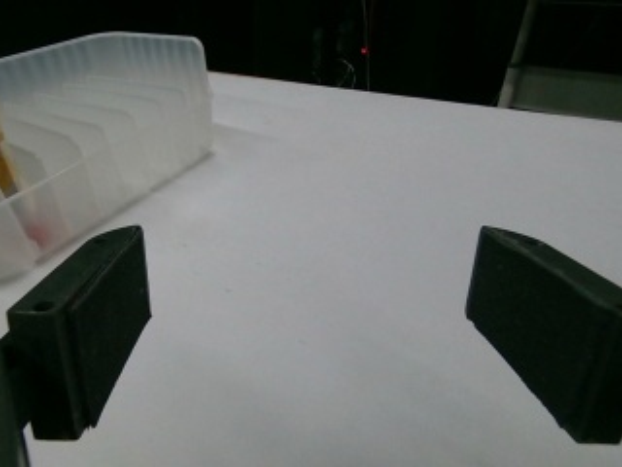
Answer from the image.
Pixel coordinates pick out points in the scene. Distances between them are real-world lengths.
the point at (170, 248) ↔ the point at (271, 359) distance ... 10.9 cm.
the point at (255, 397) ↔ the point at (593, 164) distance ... 31.0 cm.
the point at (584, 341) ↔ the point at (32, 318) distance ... 8.7 cm.
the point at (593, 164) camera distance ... 33.8 cm.
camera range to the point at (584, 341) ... 7.3 cm.
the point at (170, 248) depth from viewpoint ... 26.1 cm.
